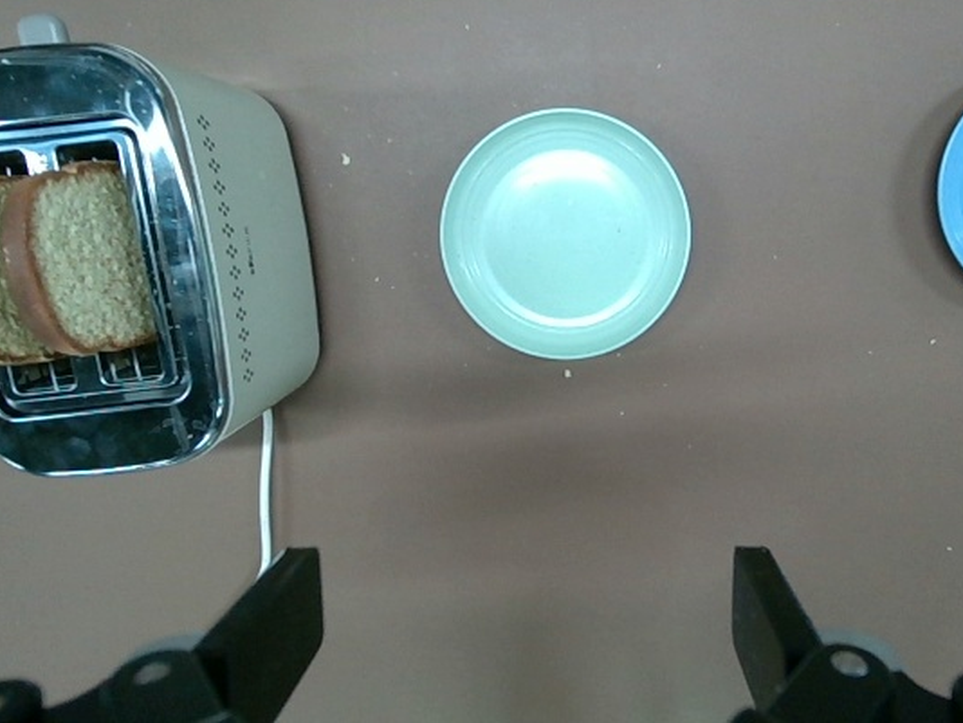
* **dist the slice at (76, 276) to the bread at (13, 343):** 6.2 cm
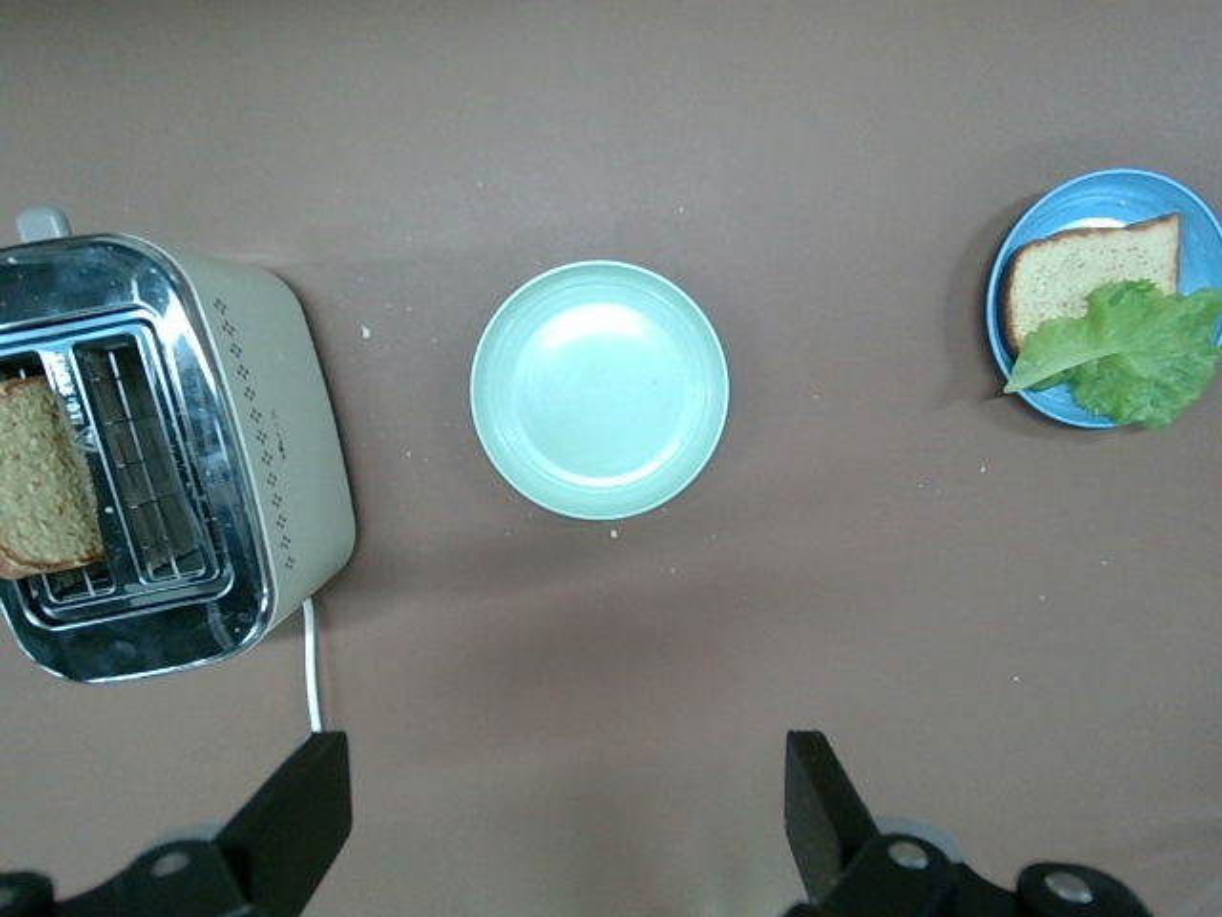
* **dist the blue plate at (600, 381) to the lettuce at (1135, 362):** 41.4 cm
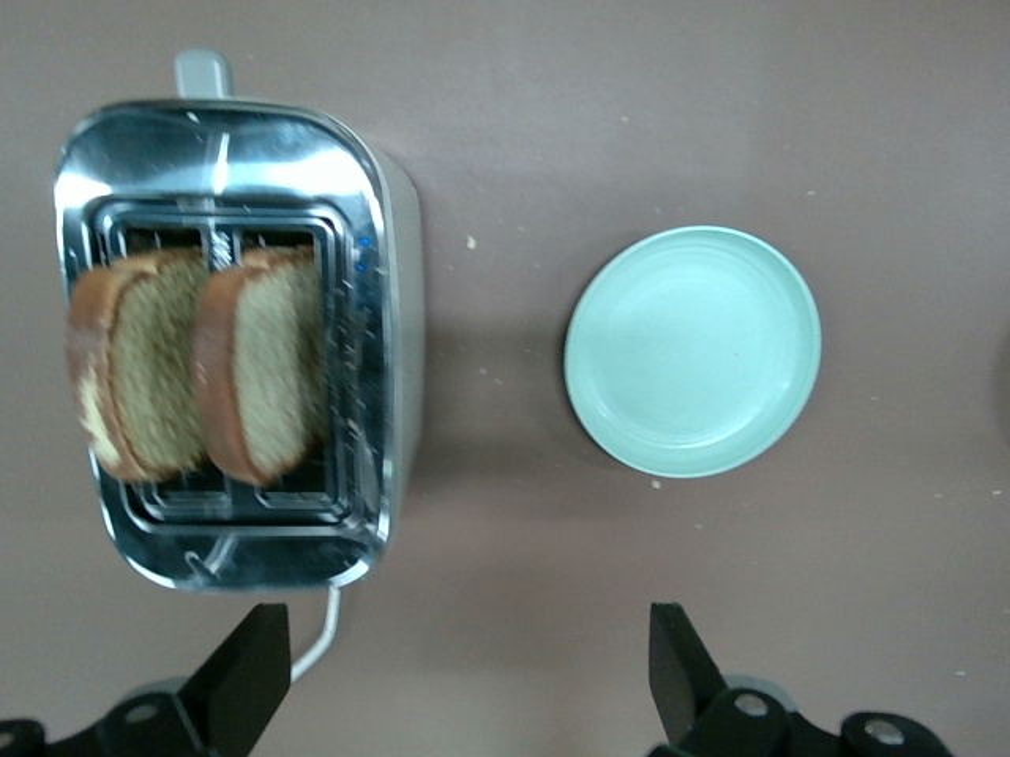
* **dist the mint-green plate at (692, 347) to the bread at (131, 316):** 38.3 cm
